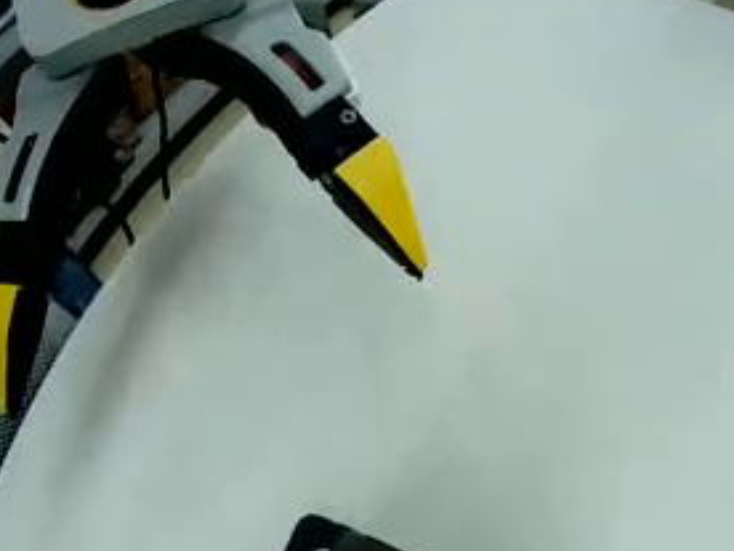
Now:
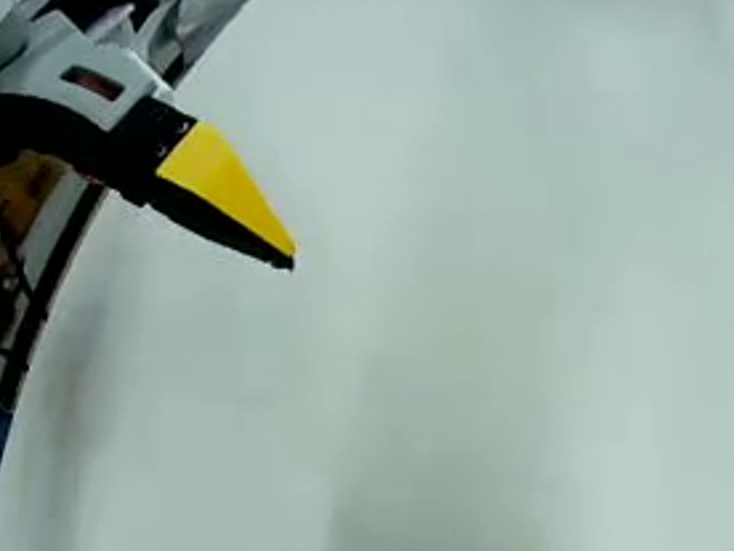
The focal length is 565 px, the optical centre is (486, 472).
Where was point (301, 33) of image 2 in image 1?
[481, 13]
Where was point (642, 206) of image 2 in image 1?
out of view
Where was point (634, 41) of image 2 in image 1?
out of view
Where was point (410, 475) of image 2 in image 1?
[478, 456]
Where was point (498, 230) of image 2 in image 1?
[621, 258]
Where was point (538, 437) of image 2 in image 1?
[605, 459]
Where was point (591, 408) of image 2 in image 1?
[660, 448]
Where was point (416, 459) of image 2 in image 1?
[487, 443]
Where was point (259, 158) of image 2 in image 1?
[413, 118]
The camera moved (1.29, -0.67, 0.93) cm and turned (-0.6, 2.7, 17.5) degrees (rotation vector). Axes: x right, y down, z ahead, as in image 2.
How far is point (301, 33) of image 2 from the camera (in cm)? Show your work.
Match in image 1: (481, 13)
Lens distortion: too large to triangulate
Estimated depth: about 30.7 cm
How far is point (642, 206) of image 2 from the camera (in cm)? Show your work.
Match in image 1: out of view, so can't triangulate
Estimated depth: about 24.3 cm
